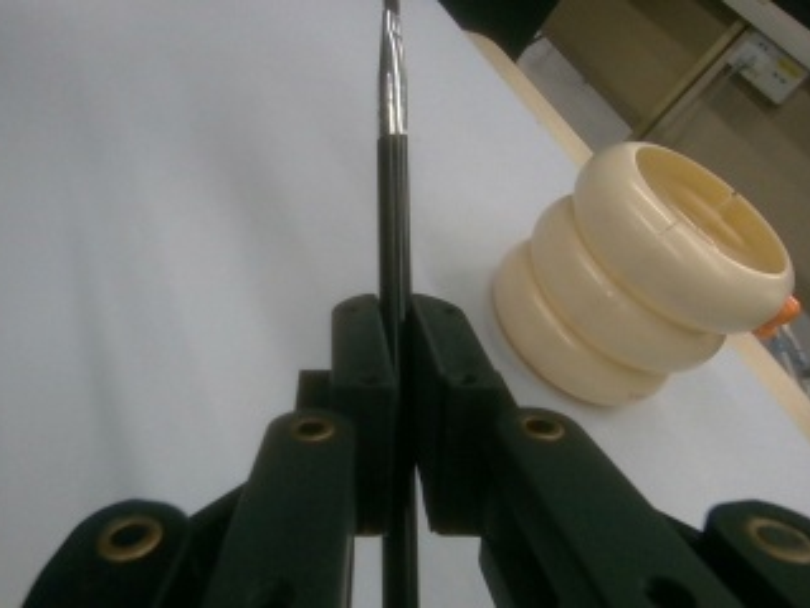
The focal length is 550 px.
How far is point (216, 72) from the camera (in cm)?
32.2
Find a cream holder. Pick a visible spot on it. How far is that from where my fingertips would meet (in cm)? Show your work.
Where the fingertips would meet: pixel (384, 336), depth ≈ 11.2 cm
Cream holder: pixel (649, 272), depth ≈ 21.7 cm
Forward = object depth - fingertip depth = 21.7 - 11.2 = 10.5 cm
Right of the fingertips ≈ 11.3 cm
Down from the fingertips ≈ -1.9 cm
Straight-line distance = sqrt(forward^2 + right^2 + down^2) = sqrt(10.5^2 + 11.3^2 + (-1.9)^2) = 15.5 cm
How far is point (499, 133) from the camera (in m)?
0.42
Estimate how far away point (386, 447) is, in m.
0.07
